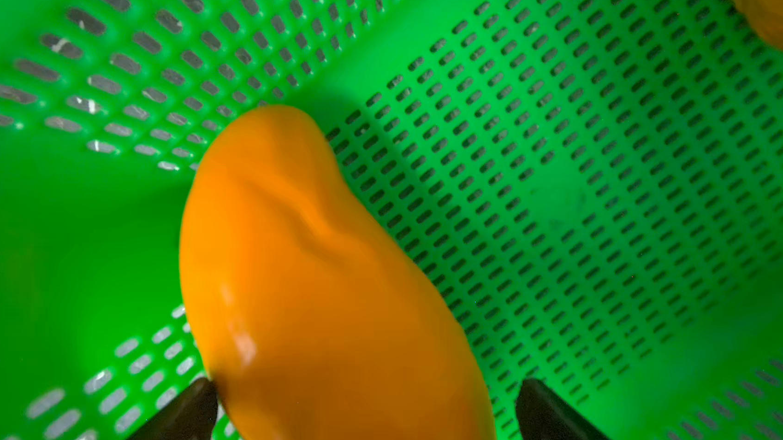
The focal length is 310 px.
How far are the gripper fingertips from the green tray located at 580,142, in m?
0.136 m.

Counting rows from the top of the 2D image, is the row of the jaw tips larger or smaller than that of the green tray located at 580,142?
Larger.

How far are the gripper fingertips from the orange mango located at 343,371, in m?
0.013 m.

